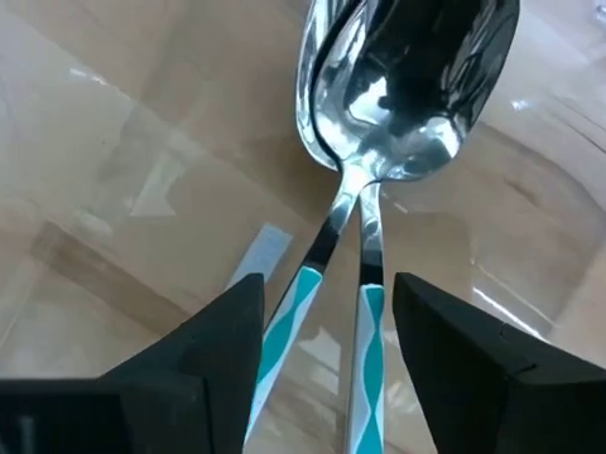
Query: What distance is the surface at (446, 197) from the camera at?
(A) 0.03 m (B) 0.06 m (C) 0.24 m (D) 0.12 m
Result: D
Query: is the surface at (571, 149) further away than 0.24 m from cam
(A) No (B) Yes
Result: A
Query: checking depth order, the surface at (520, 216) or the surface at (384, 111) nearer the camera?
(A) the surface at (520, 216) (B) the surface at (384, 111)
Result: B
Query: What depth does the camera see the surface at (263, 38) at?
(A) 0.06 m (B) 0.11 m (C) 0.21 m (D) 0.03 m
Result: B
